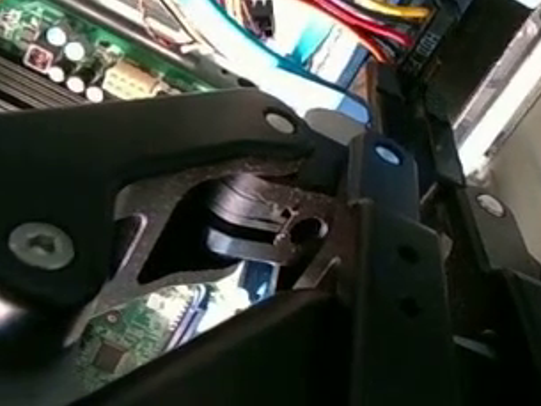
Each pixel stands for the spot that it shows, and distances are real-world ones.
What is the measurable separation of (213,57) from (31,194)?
24.7 cm

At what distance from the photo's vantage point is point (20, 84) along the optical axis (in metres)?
0.33

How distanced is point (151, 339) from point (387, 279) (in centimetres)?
33.8

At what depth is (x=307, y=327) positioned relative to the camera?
86mm

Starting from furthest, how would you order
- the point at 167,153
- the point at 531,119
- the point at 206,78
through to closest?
the point at 206,78 > the point at 531,119 > the point at 167,153

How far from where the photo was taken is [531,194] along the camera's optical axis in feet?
0.88

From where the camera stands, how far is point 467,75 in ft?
0.52

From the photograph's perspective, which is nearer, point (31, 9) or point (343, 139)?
point (343, 139)

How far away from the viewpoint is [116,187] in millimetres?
87

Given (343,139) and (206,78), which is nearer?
(343,139)

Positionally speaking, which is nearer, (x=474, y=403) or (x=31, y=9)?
(x=474, y=403)

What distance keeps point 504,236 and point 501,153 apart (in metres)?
0.21

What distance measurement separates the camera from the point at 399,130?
0.14 m

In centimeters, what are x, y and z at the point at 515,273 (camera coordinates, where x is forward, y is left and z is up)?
(10.1, -3.6, -1.1)

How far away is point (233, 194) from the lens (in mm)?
108

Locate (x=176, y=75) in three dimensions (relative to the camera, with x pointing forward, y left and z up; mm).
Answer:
(322, 42, 58)

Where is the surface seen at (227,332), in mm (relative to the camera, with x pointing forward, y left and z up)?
(82, 5, -15)

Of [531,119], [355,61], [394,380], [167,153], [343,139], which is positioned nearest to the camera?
[394,380]

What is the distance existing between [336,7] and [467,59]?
0.03 metres

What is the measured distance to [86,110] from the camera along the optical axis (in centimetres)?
9.6

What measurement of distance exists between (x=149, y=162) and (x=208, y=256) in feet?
0.08

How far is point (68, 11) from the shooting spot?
316 mm
